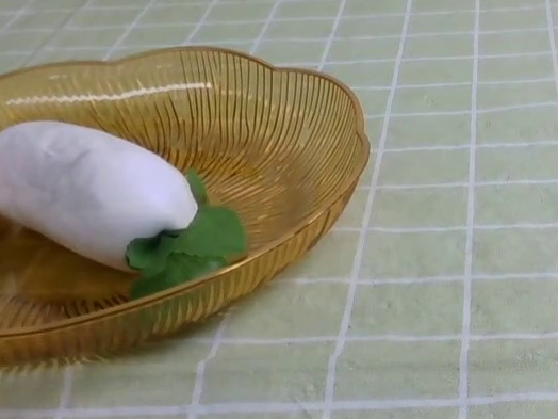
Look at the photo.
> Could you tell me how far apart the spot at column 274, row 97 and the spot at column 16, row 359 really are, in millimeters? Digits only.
211
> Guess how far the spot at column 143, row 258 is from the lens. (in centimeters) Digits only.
38.8
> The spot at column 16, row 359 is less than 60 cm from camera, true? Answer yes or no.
yes
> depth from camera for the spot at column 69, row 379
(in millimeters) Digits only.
379
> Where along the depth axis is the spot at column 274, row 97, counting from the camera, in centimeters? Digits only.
52.0
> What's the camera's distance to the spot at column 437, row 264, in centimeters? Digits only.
40.6
